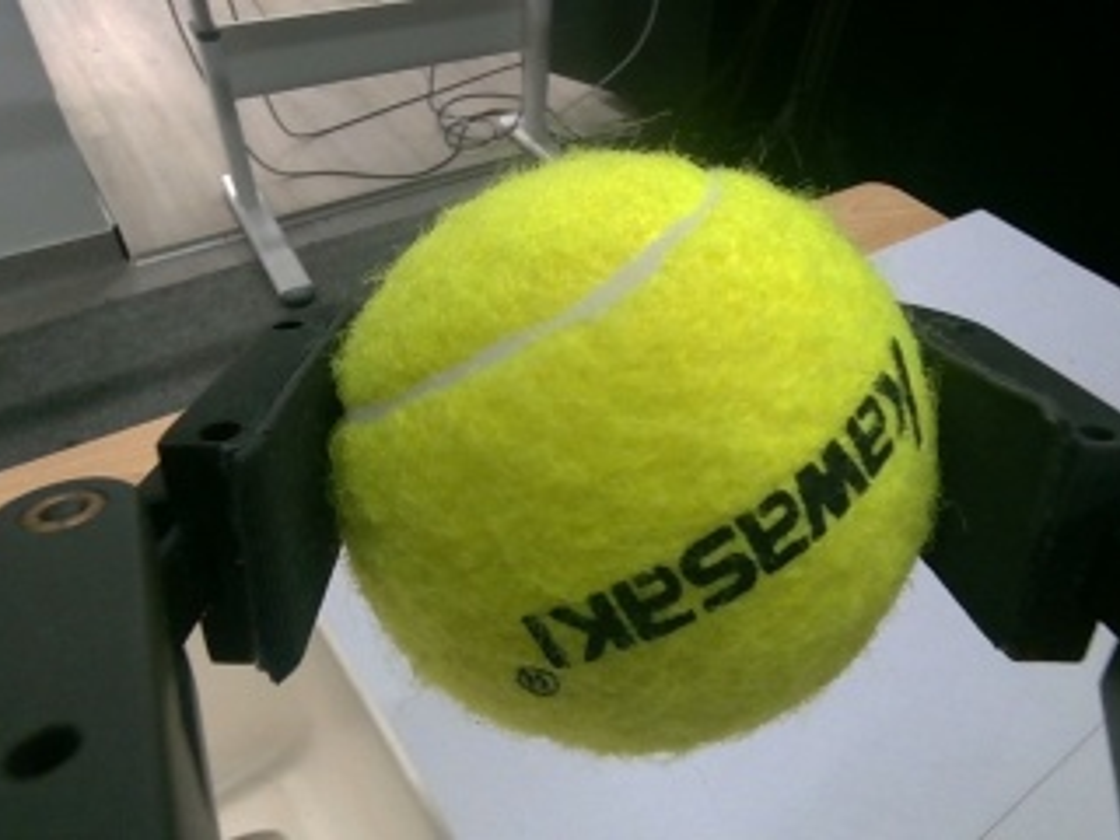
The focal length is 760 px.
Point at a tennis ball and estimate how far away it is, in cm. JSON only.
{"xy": [635, 463], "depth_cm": 7.4}
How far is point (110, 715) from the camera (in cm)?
5.2
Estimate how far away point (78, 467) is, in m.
0.41
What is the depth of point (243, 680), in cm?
26.3
